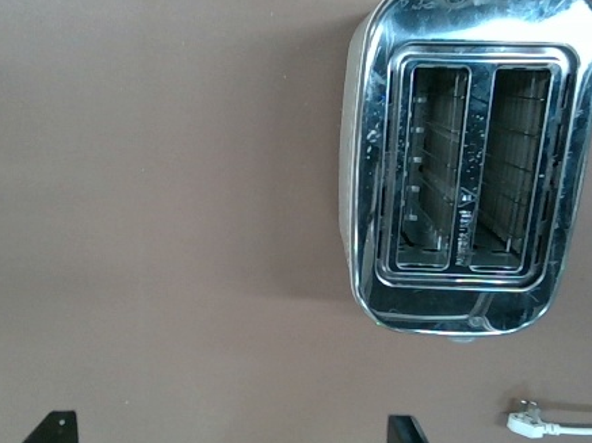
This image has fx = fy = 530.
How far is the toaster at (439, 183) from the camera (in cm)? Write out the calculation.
Actual span: about 23.9 cm
Edges: (352, 290), (590, 0)
Span in pixels = sqrt((590 - 352)^2 + (290 - 0)^2) = 375 px
Distance from the camera = focal length * actual span / span in pixels = 530 * 23.9 / 375 = 33.8 cm
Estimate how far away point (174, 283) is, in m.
0.58
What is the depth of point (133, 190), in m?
0.56
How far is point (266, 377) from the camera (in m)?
0.61
